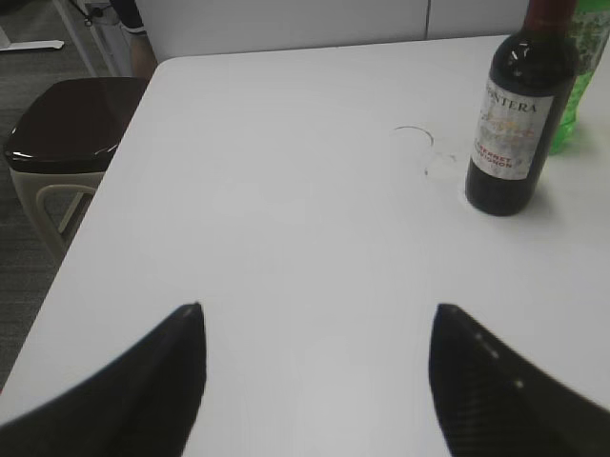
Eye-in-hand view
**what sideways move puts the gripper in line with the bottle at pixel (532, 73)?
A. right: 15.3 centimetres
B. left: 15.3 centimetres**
A.

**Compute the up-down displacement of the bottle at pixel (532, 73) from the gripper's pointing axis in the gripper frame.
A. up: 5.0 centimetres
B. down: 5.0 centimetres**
A.

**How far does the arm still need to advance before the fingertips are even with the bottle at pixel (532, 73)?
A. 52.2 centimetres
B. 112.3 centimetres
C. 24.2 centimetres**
C.

